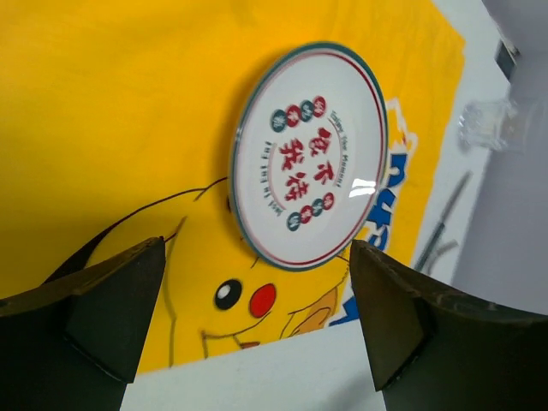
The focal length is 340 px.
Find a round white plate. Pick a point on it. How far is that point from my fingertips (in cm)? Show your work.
Where the fingertips would meet: at (255, 246), depth ≈ 14.9 cm
Round white plate: at (309, 154), depth ≈ 31.1 cm
Ahead = object depth - fingertip depth = 31.1 - 14.9 = 16.2 cm
Right of the fingertips ≈ 4.4 cm
Down from the fingertips ≈ -6.7 cm
Straight-line distance = √(ahead² + right² + down²) = √(16.2² + 4.4² + (-6.7)²) = 18.1 cm
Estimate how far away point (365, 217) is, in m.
0.387
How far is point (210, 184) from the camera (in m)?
0.250
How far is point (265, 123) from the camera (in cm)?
26.7
